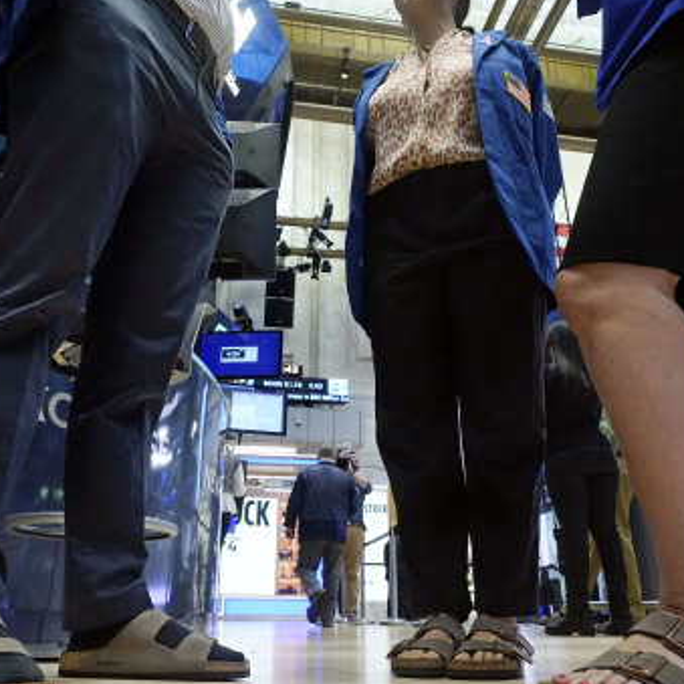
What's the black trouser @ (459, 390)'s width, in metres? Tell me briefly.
Just about 0.34 meters.
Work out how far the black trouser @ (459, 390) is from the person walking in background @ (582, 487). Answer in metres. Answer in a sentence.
It comes to 2.07 meters.
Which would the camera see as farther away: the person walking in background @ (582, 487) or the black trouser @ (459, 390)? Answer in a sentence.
I'd go with the person walking in background.
